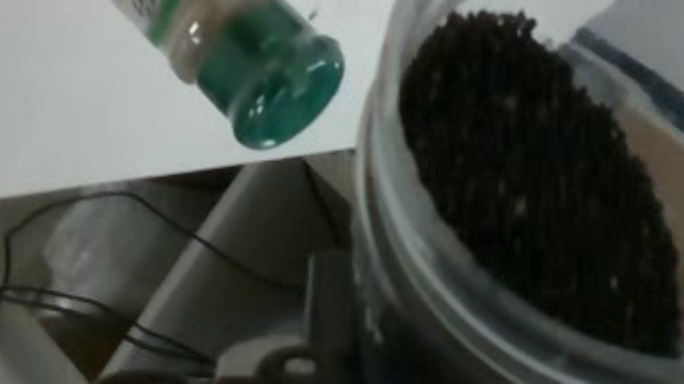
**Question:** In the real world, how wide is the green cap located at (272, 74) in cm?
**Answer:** Looks like 3.4 centimeters.

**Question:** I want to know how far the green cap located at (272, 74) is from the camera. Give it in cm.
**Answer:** 31.3 centimeters, roughly.

